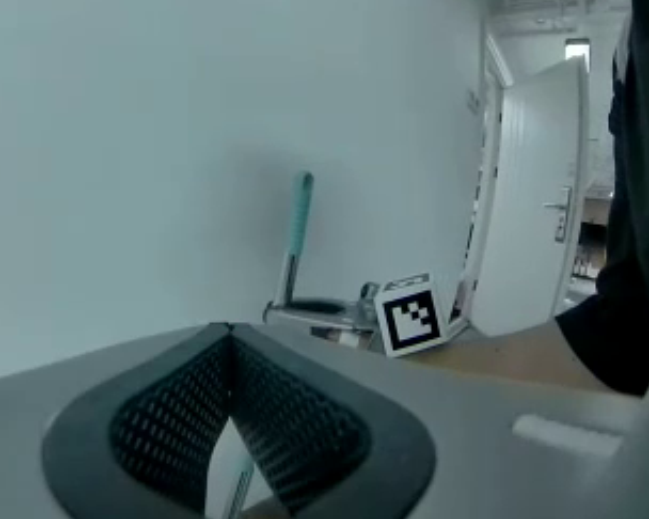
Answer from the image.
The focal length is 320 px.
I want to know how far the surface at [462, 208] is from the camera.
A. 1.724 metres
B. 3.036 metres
A.
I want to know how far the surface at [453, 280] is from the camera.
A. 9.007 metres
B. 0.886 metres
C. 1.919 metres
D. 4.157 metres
C.
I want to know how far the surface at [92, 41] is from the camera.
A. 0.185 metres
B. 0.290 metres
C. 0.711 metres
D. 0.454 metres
B.
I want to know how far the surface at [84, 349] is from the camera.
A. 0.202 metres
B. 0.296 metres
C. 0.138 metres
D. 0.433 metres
D.
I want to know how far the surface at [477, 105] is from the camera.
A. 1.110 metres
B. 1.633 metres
B.
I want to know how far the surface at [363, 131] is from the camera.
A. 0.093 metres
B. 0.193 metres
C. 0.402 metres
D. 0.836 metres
D.
